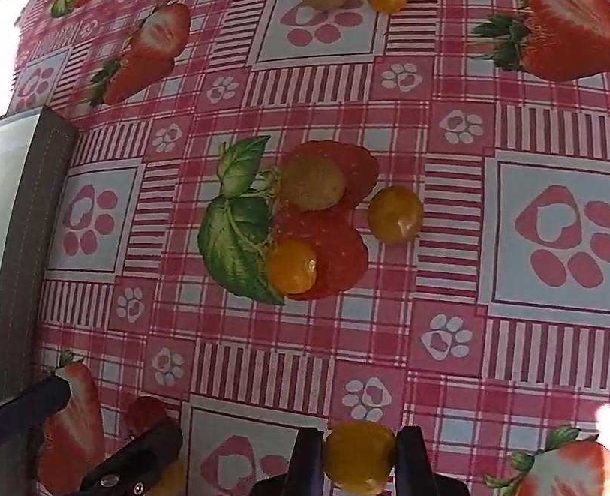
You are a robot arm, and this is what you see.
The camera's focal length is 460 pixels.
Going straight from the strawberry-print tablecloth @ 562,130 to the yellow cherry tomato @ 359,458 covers 6.4 inches.
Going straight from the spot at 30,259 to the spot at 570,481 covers 11.9 inches.
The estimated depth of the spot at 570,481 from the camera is 5.5 inches.
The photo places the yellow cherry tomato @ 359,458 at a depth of 4.1 inches.
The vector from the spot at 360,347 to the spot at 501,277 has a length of 2.5 inches.
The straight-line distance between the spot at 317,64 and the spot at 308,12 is 1.7 inches.
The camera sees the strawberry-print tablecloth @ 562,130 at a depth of 7.0 inches.
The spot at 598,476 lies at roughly 5.3 inches from the camera.
